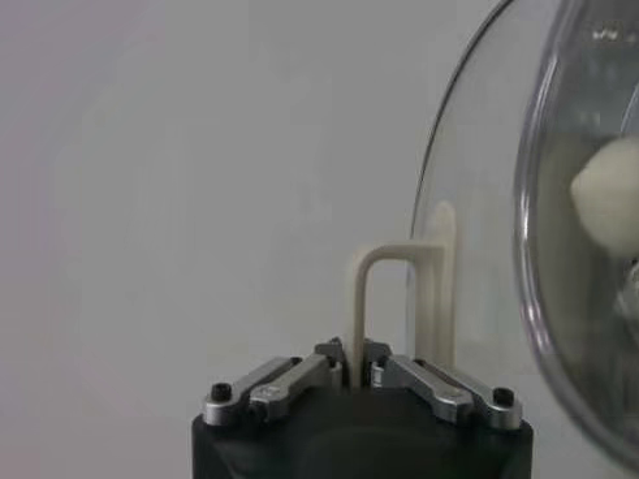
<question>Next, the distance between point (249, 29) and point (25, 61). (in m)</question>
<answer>0.276</answer>
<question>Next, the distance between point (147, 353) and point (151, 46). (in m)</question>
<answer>0.380</answer>
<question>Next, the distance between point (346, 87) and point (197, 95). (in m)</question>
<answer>0.183</answer>
